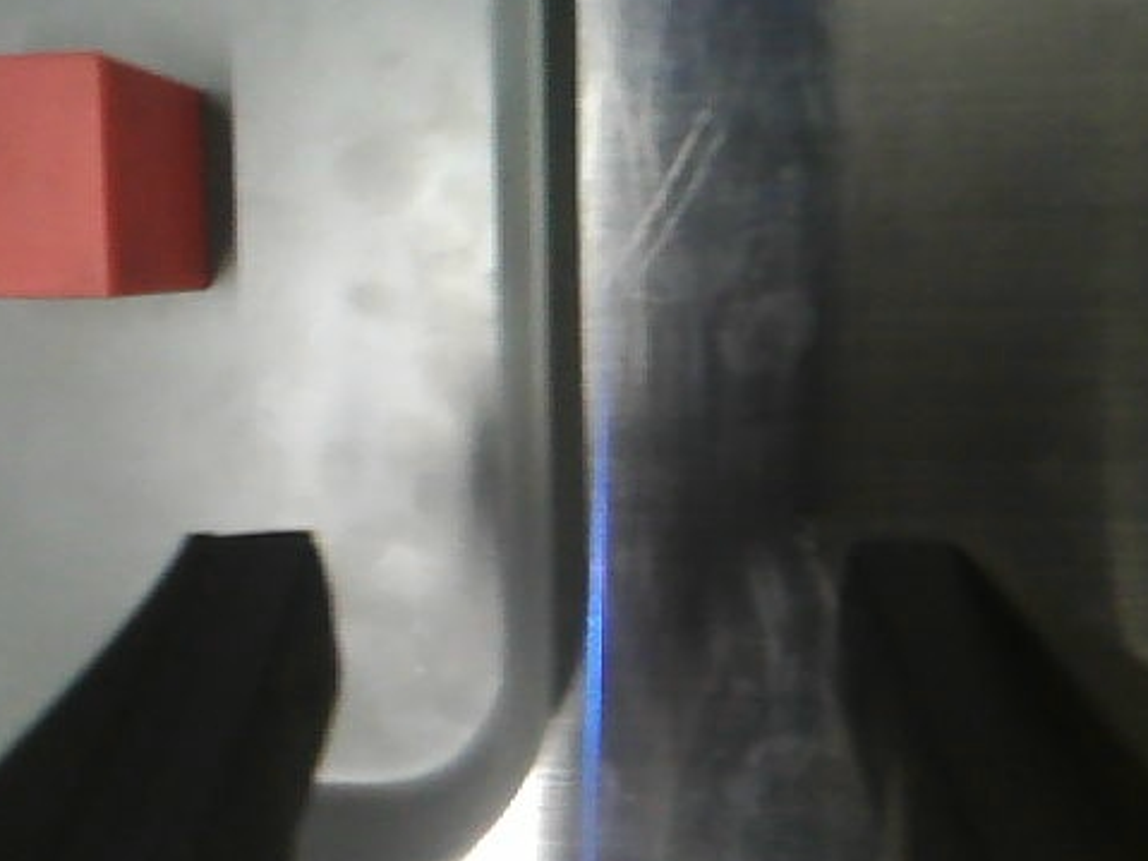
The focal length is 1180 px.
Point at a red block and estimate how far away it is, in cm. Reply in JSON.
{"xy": [39, 176], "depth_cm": 17.0}
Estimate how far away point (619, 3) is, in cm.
19.9
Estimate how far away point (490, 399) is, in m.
0.200
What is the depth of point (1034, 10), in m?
0.190
